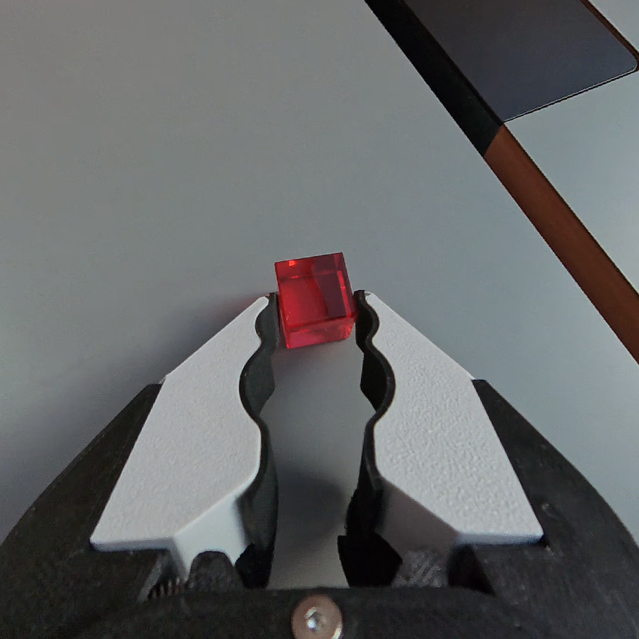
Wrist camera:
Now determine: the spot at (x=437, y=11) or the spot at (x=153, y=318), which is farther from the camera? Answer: The spot at (x=437, y=11).
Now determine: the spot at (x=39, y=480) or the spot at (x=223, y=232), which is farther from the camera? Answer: The spot at (x=223, y=232).
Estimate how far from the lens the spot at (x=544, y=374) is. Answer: Approx. 157mm.
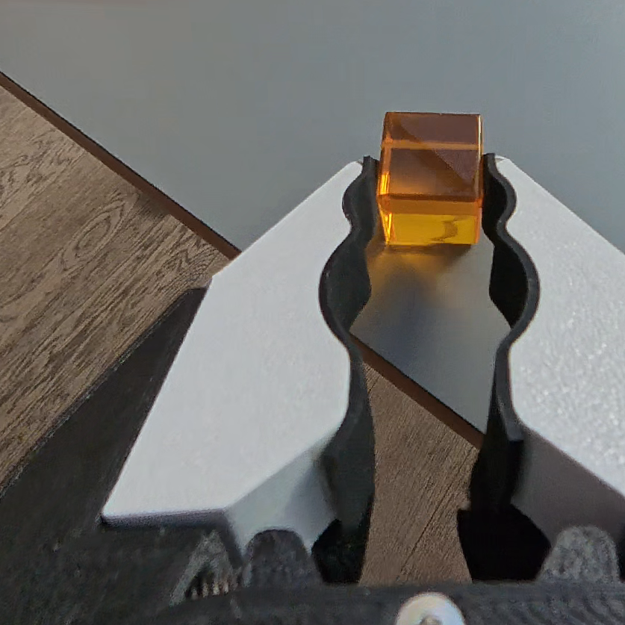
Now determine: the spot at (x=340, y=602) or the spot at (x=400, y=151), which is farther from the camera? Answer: The spot at (x=400, y=151).
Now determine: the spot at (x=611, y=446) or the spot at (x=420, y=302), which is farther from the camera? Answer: The spot at (x=420, y=302).
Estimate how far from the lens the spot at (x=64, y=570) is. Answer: Approx. 70mm.
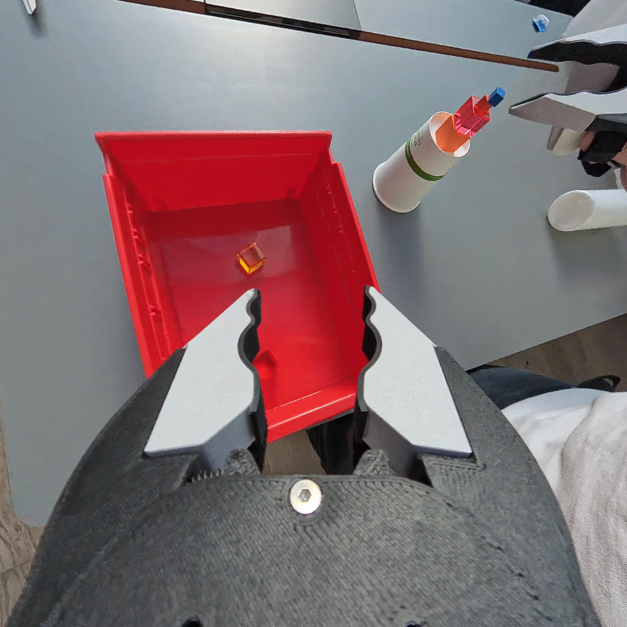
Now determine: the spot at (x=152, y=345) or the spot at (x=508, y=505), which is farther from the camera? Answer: The spot at (x=152, y=345).
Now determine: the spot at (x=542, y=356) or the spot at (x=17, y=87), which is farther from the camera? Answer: The spot at (x=542, y=356).
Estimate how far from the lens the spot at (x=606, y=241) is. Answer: Approx. 574mm.
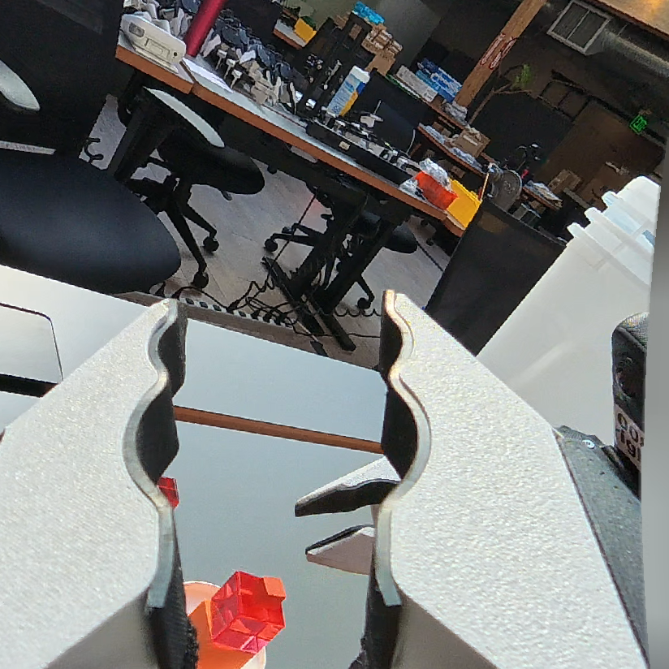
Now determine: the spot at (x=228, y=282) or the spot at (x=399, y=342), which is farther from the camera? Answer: The spot at (x=228, y=282).
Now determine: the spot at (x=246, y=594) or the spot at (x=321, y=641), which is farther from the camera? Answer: The spot at (x=321, y=641).
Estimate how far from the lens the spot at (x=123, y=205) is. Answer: Approx. 1538mm.
